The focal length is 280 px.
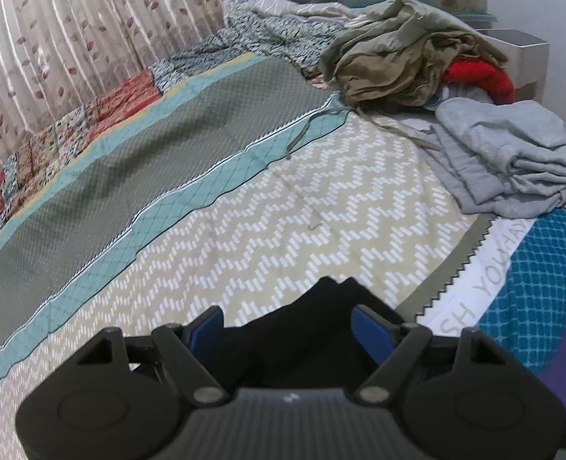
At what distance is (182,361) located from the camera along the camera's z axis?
0.233 feet

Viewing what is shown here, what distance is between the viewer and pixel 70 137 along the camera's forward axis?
70.5cm

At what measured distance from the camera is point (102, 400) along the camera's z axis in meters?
0.047

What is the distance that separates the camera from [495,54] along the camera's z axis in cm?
27.6

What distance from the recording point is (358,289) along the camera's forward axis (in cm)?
21.8

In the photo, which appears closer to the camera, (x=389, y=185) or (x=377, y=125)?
(x=389, y=185)

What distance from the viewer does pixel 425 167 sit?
304 millimetres

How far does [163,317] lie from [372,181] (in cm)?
28.1

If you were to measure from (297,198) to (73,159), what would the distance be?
61.4cm

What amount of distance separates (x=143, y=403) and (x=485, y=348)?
10.0 centimetres

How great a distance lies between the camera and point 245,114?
21.61 inches

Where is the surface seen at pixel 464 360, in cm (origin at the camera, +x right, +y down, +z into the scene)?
(5.2, 3.7, 6.2)

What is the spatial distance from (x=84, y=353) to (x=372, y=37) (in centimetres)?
50.1

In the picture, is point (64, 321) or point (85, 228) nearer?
point (64, 321)

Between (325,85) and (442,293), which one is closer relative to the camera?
(442,293)

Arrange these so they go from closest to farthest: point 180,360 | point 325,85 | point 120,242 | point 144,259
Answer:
point 180,360 < point 144,259 < point 120,242 < point 325,85

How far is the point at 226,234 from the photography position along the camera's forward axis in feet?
1.083

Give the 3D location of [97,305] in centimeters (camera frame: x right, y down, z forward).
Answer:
(-26.8, 10.5, 32.9)

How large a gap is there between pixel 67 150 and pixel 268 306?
2.647 feet

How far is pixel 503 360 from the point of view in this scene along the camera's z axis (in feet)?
0.190

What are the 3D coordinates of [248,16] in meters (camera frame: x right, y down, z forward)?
(-0.135, -0.795, 0.812)

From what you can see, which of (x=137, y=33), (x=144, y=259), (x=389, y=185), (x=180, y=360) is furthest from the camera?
(x=137, y=33)

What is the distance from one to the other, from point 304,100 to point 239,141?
0.527 feet
